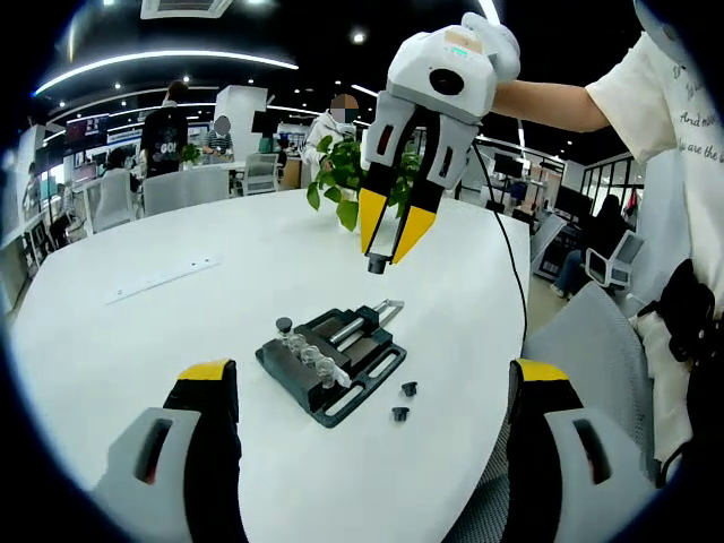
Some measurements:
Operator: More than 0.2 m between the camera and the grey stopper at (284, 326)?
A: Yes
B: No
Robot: A: Yes
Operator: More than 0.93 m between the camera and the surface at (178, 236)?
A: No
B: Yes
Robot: A: No
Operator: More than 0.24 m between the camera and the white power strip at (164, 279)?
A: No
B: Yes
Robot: B: Yes
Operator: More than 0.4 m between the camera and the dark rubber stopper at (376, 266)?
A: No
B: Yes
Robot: A: No
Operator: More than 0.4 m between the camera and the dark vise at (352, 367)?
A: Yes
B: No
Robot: B: No
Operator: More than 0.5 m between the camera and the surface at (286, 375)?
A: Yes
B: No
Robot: B: No
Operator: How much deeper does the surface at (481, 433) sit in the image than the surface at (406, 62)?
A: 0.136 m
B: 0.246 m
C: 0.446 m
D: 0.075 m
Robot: D: 0.075 m
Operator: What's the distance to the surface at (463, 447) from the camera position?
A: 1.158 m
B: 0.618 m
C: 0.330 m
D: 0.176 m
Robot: D: 0.176 m
